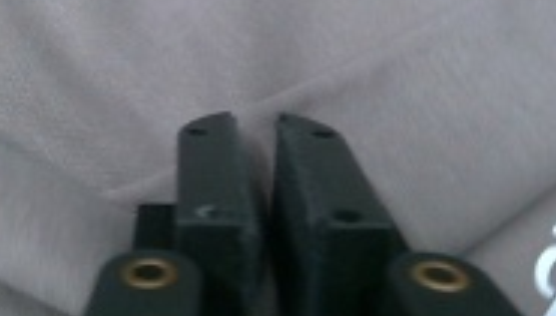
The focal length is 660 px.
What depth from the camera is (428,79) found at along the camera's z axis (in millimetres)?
112

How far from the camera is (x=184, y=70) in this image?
11.0cm

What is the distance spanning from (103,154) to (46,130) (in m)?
0.010

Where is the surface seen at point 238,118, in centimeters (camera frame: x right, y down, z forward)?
(-0.7, -0.6, 10.7)

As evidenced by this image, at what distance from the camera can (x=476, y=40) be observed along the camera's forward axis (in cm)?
11.7

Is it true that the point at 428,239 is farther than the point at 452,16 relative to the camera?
No

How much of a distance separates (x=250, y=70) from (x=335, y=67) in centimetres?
1.4

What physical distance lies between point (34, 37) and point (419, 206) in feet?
0.223

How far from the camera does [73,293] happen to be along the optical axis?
0.284 ft

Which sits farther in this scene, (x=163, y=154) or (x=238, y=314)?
(x=163, y=154)

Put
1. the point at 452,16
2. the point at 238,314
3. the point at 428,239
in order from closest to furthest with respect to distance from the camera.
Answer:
the point at 238,314, the point at 428,239, the point at 452,16

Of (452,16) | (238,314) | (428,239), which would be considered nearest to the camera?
(238,314)

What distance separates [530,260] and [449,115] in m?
0.024

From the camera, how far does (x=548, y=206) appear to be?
10.8 centimetres

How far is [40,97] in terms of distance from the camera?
10.2cm

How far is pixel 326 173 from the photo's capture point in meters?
0.084

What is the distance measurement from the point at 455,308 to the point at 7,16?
0.279 ft

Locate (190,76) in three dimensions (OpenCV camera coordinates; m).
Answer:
(-0.015, -0.014, 0.110)

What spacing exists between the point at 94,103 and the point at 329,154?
0.041 metres

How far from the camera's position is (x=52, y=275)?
0.087 m

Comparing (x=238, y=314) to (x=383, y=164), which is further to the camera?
(x=383, y=164)

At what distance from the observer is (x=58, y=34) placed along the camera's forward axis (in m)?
0.108

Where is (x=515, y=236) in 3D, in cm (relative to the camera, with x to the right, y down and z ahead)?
(3.5, 1.2, 10.5)
